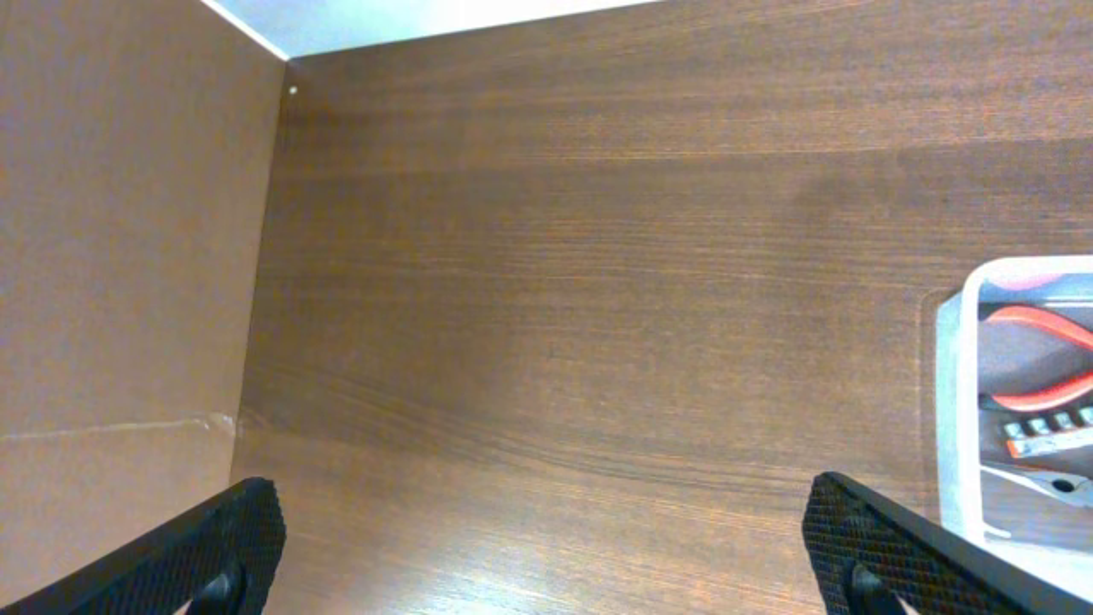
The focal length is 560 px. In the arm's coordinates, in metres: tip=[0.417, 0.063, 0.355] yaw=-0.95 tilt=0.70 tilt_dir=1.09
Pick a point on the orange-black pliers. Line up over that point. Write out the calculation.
Orange-black pliers: pixel (1030, 402)
Going straight down, the gripper lands at: (709, 421)
Gap right in the picture ≈ 0.206 m
Gap up in the picture ≈ 0.018 m
Picture right, in the arm's axes = (cos(yaw), sin(yaw)) = (cos(-0.95), sin(-0.95)) = (0.582, -0.813)
Picture up, in the arm's axes = (-sin(yaw), cos(yaw)) = (0.813, 0.582)
Move = gap right × picture right + gap up × picture up = 0.206 × (0.582, -0.813) + 0.018 × (0.813, 0.582) = (0.135, -0.157) m
Goal = tip + move = (0.417, 0.063) + (0.135, -0.157) = (0.552, -0.094) m
Length of the move = √(0.135² + (-0.157)²) = 0.207 m
Lined up before the move (within 0.02 m)? 0.207 ≥ 0.02, so no
